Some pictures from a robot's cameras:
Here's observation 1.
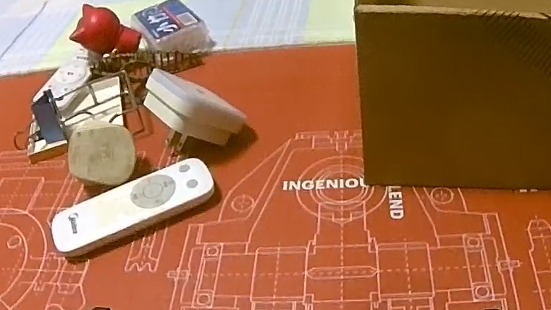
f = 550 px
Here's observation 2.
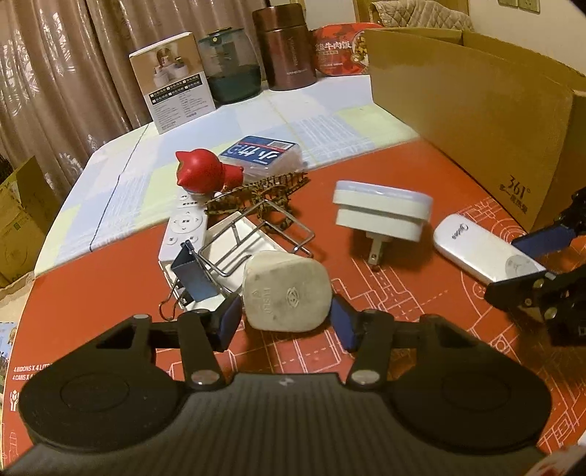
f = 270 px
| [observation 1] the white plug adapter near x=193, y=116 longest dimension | 7.8 cm. |
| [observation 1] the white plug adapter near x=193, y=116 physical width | 3.8 cm. |
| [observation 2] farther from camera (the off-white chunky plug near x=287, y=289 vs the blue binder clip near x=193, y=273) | The blue binder clip. |
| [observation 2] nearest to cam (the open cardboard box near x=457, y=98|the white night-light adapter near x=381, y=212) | The white night-light adapter. |
